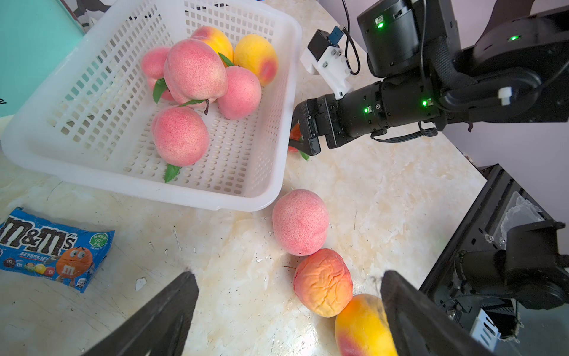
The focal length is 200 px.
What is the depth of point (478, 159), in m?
0.55
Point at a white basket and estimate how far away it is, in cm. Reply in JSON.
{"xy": [78, 135], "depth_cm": 22.7}
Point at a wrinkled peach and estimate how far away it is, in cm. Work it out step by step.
Location: (323, 284)
Endpoints: (301, 301), (347, 267)
Size in pixels = sqrt((347 - 301)**2 + (301 - 267)**2) = 57 px
Real size ~ 6.8 cm
Depth = focal length * real size / size in pixels = 200 * 6.8 / 57 = 23.9 cm
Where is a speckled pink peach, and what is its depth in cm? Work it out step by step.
Location: (301, 219)
Endpoints: (272, 222), (328, 222)
Size in pixels = 328 - 272 = 56 px
Real size ~ 7.2 cm
Depth = focal length * real size / size in pixels = 200 * 7.2 / 56 = 25.7 cm
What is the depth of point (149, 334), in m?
0.07
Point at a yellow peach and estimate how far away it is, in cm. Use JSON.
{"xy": [255, 55], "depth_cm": 33.8}
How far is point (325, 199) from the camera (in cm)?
35.4
